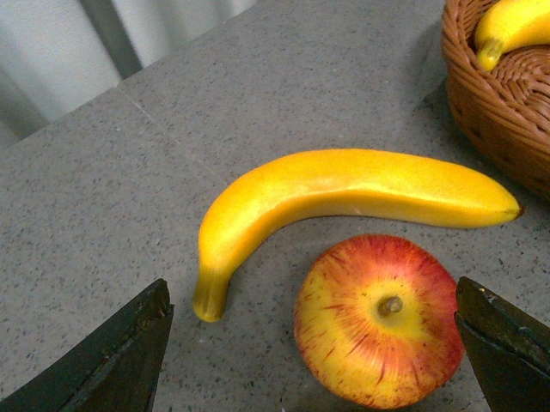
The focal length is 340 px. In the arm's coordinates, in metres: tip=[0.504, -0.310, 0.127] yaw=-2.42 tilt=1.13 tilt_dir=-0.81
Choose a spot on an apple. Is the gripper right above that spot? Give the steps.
Apple: pixel (378, 322)
Spot straight below the gripper: (308, 311)
Error right in the image ≈ 0.025 m
Error up in the image ≈ -0.005 m
Image right, in the arm's axes = (cos(yaw), sin(yaw)) = (cos(-2.42), sin(-2.42)) = (-0.751, -0.661)
Image up, in the arm's axes = (-sin(yaw), cos(yaw)) = (0.661, -0.751)
Move = error right * image right + error up * image up = 0.025 * (-0.751, -0.661) + (-0.005) * (0.661, -0.751) = (-0.022, -0.013) m
New position = tip + move = (0.504, -0.310) + (-0.022, -0.013) = (0.482, -0.323) m
Distance to move = sqrt((-0.022)^2 + (-0.013)^2) = 0.026 m
Lined up (within 0.02 m)? 0.026 >= 0.02, so no
